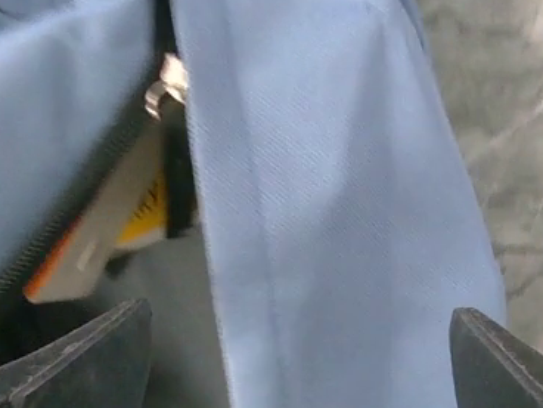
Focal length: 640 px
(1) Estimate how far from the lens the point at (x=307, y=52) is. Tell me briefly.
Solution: That's 18.0 cm.
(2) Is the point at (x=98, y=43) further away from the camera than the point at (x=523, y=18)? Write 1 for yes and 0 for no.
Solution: 0
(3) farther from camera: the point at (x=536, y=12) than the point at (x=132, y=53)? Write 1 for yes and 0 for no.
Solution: 1
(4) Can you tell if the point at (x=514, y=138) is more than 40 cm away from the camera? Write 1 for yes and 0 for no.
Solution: 0
